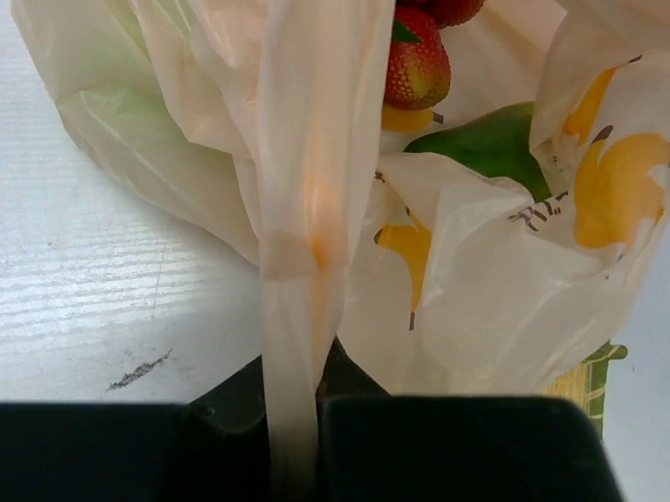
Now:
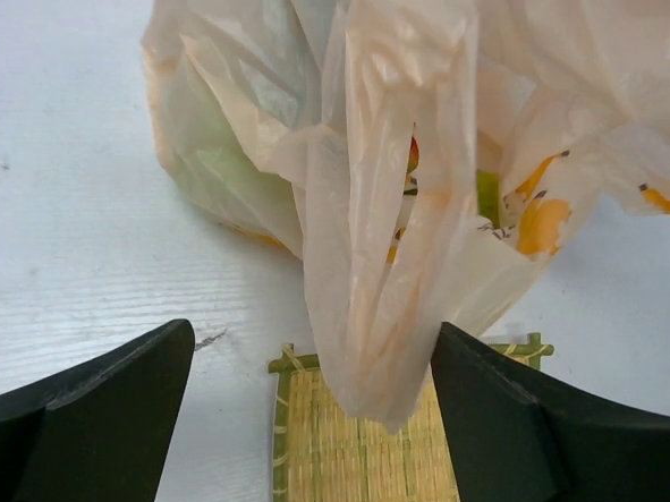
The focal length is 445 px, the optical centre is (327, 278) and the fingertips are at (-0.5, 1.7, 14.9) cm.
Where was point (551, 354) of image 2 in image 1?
[623, 357]
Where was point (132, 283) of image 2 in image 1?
[17, 288]
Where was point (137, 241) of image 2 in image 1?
[19, 221]
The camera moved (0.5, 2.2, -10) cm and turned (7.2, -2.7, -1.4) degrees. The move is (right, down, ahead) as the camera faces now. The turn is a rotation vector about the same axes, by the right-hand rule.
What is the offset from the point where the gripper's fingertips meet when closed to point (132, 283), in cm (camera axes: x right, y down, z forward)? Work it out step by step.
Match in image 1: (17, 288)
Lens distortion: small
With the camera's turn undone = (17, 288) rotated by (-7.2, 2.7, 1.4) degrees = (44, 336)
Shift in x = 44 - 132 = -88 px
Pixels from centre = 44 - 327 = -283 px
Depth = (focal length · move right - pixels from centre · move ahead) / shift = (445 · 0.5 - (-283) · (-10)) / (-88) = (222.5 - 2830) / (-88) = -2607.5 / (-88) = 29.6 cm
Right of the camera = (x - centre x) · depth / focal length = (132 - 327) · 29.6 / 445 = -13.0 cm
Down from the camera = (y - centre y) · depth / focal length = (283 - 278) · 29.6 / 445 = 0.3 cm
From the fingertips = (right, down, depth) - fingertips = (-13.0, 0.3, 29.6) - (-0.5, 1.7, 14.9) = (-12.5, -1.4, 14.7) cm
Is that point where the fingertips would close? no
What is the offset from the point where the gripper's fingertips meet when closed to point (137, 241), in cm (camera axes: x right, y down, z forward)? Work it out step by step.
Match in image 1: (19, 221)
Lens distortion: small
With the camera's turn undone = (19, 221) rotated by (-7.2, 2.7, 1.4) degrees = (52, 271)
Shift in x = 52 - 137 = -85 px
Pixels from centre = 52 - 327 = -275 px
Depth = (focal length · move right - pixels from centre · move ahead) / shift = (445 · 0.5 - (-275) · (-10)) / (-85) = (222.5 - 2750) / (-85) = -2527.5 / (-85) = 29.7 cm
Right of the camera = (x - centre x) · depth / focal length = (137 - 327) · 29.7 / 445 = -12.7 cm
Down from the camera = (y - centre y) · depth / focal length = (241 - 278) · 29.7 / 445 = -2.5 cm
From the fingertips = (right, down, depth) - fingertips = (-12.7, -2.5, 29.7) - (-0.5, 1.7, 14.9) = (-12.2, -4.2, 14.8) cm
Is that point where the fingertips would close? no
